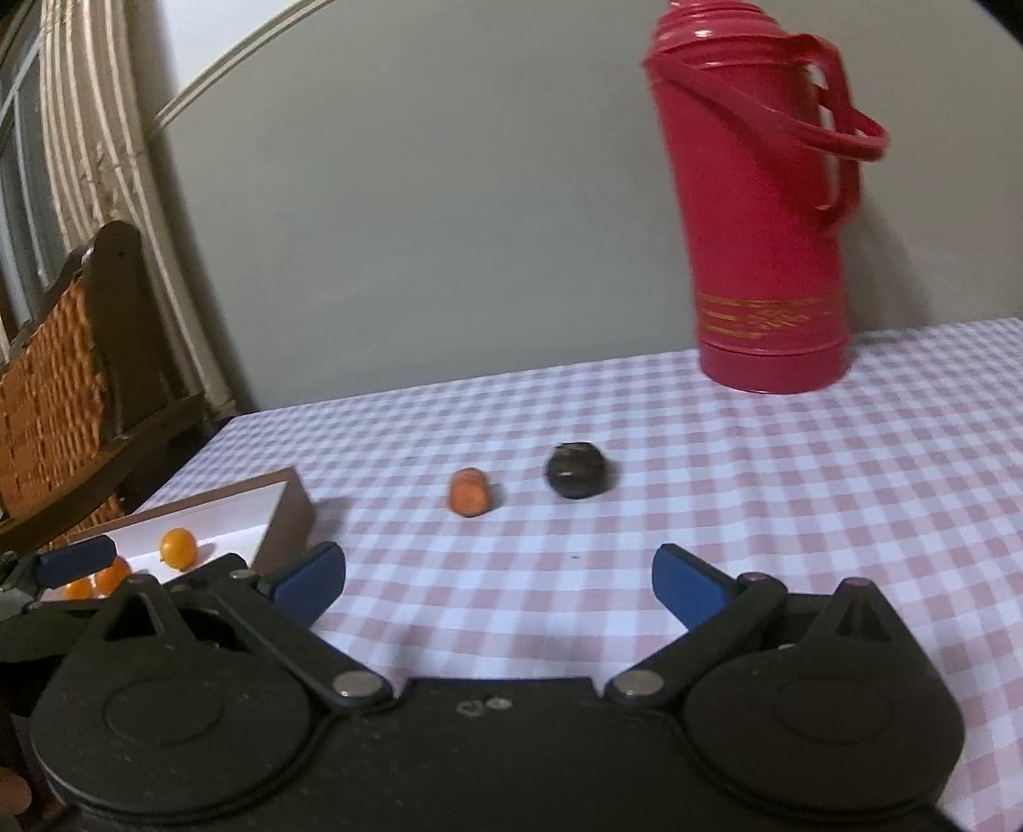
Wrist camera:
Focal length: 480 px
Slicing the image top to bottom at a point between the dark round fruit at [577, 466] and the red bottle at [761, 203], would the dark round fruit at [577, 466] be in the left or right half?
A: right
B: left
Answer: B
Which side of the dark round fruit at [577, 466], right or left, should a spoon go if it must sit between the dark round fruit at [577, 466] and the red bottle at [761, 203] in the picture?
A: right
B: left
Answer: A
Viewed upside down, would the red bottle at [761, 203] look higher in the photo than the dark round fruit at [577, 466]?
A: yes
B: no
Answer: B
